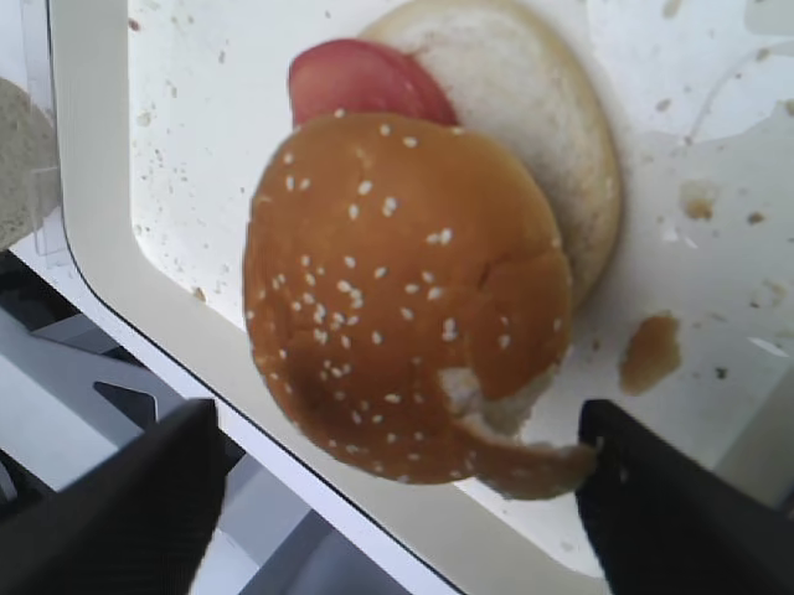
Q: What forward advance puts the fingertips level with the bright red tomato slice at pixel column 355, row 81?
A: 5.0cm
